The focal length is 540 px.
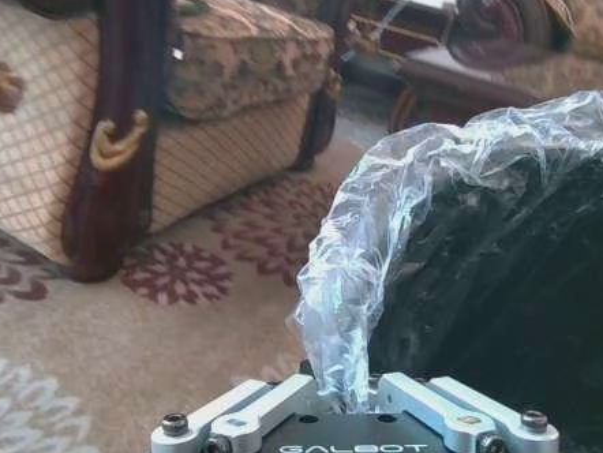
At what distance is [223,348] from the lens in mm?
895

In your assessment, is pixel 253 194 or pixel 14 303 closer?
pixel 14 303

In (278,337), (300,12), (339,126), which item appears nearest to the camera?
(278,337)

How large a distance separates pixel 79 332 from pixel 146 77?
16.66 inches

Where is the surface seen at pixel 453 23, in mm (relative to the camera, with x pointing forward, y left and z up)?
(1826, -515, 685)

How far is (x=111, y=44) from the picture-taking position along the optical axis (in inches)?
31.37

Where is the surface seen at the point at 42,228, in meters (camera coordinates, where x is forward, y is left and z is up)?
(0.872, 0.418, -0.003)

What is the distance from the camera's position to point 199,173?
1.142 meters

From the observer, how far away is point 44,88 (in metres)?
0.828

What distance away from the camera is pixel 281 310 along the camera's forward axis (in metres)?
1.017

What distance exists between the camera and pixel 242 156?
1274mm

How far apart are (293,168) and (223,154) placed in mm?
458

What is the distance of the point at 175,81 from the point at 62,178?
25.2cm

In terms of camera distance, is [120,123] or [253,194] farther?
[253,194]

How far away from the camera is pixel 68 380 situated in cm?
77.0

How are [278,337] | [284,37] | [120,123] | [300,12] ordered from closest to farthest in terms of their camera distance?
[120,123] < [278,337] < [284,37] < [300,12]

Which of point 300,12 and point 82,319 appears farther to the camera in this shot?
point 300,12

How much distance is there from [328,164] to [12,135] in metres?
1.045

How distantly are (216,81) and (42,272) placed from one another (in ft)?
1.529

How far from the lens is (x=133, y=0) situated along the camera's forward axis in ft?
2.571

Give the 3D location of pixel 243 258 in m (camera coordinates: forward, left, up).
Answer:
(1.157, 0.124, -0.069)

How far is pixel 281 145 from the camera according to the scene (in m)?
1.439

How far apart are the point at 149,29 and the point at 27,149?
27.3 cm
